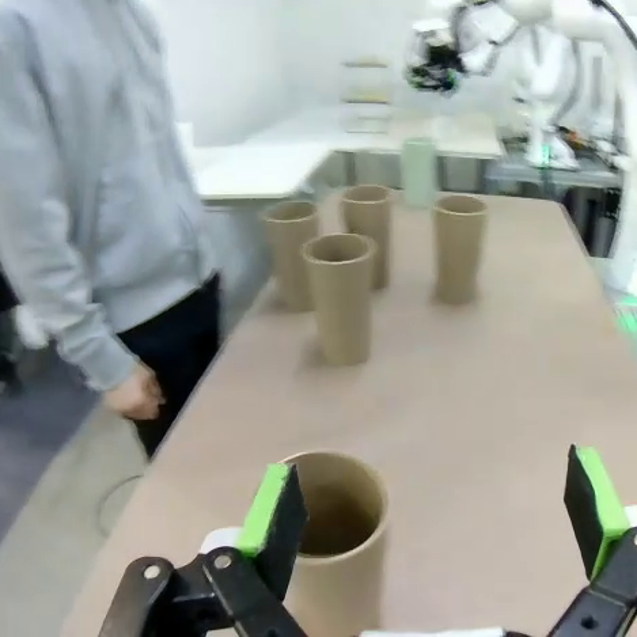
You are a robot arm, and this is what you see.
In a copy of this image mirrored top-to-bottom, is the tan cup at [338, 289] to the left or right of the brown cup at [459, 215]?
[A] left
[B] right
[A]

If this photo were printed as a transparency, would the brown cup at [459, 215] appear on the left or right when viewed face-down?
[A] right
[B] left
[B]

